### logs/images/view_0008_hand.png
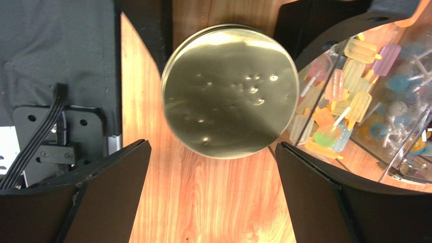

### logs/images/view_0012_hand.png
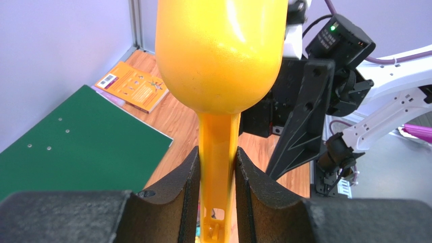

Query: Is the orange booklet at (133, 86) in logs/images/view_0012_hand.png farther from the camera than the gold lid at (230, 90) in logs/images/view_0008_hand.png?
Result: Yes
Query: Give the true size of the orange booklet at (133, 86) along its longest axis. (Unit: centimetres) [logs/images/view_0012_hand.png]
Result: 19.9 centimeters
